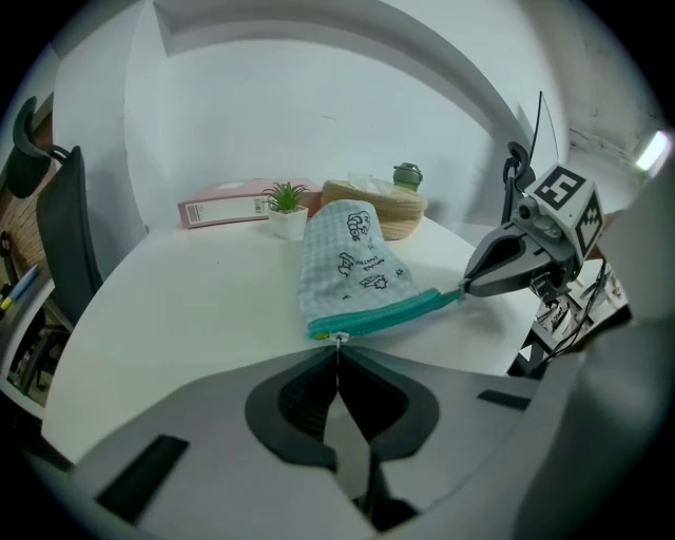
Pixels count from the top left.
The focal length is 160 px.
What depth would a depth sensor at the camera report for the spot at pixel <211, 284>? I need it in centimeters. around 15.8 centimetres
Can you tell if the spot at pixel <275, 245> is closer to the camera than the spot at pixel <253, 214>? yes
I need the depth offset of the spot at pixel <377, 200> relative to the spot at pixel <436, 363>, please. I need it in centimeters. around 12.1 centimetres
What depth would a depth sensor at the camera report for the spot at pixel <440, 344>? I need it in centimeters. around 12.6 centimetres
How much distance separates the camera from the spot at pixel <234, 343>? I need it in centimeters. around 11.0 centimetres
How far apart, point to point, are the spot at pixel <275, 245> and the spot at pixel <436, 363>? I need it in centimeters. around 25.3 centimetres
